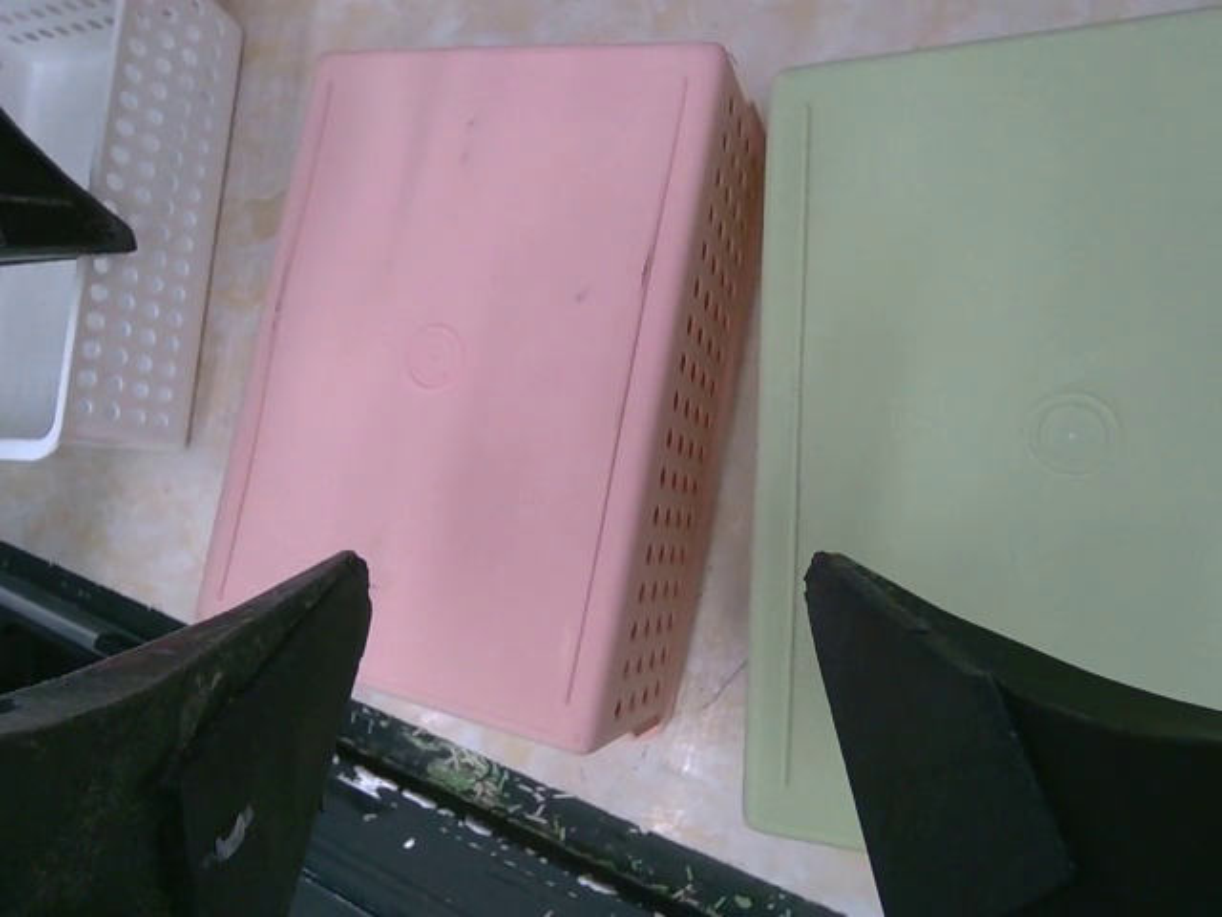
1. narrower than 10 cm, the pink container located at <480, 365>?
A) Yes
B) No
B
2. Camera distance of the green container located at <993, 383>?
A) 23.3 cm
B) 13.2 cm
A
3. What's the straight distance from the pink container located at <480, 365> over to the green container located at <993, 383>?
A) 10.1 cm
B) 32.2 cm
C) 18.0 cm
C
